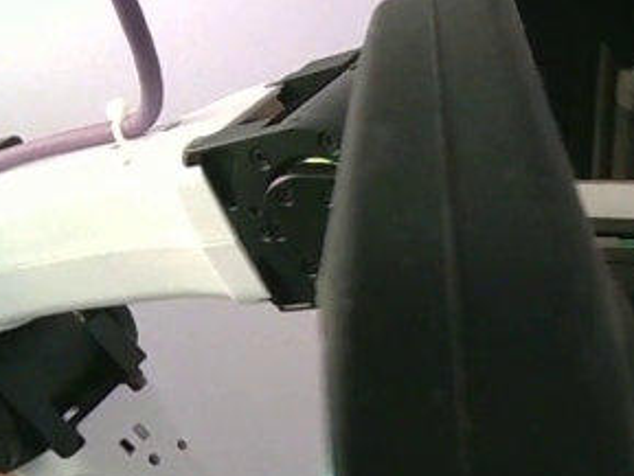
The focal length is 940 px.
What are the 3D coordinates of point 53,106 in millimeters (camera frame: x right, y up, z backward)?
(-193, 96, -769)

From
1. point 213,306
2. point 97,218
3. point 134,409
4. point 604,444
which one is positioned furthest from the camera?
point 213,306

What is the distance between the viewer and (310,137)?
0.852 feet

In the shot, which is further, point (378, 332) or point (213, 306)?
point (213, 306)

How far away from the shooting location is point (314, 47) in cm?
70.3

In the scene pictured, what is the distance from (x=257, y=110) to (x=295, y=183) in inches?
1.73

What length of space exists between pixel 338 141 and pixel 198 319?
1.900ft

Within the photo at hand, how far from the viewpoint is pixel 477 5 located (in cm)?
8.4

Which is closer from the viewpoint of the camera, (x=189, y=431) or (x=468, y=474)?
(x=468, y=474)

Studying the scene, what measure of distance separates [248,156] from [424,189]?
0.214 meters

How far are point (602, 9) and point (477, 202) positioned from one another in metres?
0.064

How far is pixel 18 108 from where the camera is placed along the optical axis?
0.775 m

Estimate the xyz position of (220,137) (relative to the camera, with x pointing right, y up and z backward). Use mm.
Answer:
(-27, 28, -288)

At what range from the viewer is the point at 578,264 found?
6.0 cm

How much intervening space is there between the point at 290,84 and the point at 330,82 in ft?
0.065

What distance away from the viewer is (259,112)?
0.299m

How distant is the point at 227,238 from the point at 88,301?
92mm

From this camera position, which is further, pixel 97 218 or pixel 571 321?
pixel 97 218

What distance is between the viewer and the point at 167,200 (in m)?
0.312

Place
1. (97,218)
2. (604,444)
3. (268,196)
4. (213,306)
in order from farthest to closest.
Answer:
(213,306)
(97,218)
(268,196)
(604,444)

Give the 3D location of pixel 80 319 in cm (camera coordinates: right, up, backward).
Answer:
(-10.9, -3.9, -46.4)

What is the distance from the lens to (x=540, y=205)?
0.206 ft

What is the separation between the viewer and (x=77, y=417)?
0.449 metres
